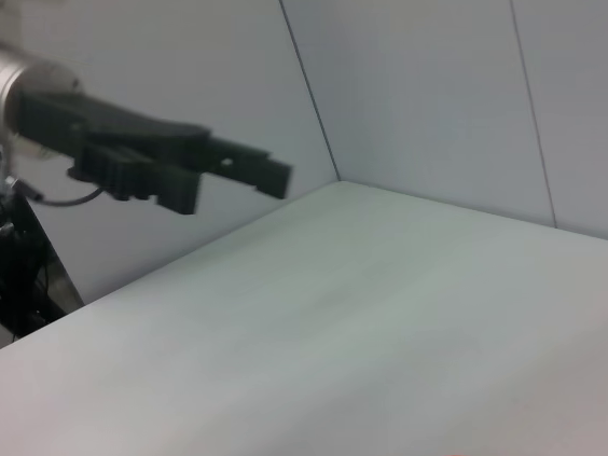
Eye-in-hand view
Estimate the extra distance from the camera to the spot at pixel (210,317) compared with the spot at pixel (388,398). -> 8.9 inches
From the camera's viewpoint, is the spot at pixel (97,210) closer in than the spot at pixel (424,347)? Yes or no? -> No
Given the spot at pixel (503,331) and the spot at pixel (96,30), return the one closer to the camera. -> The spot at pixel (503,331)
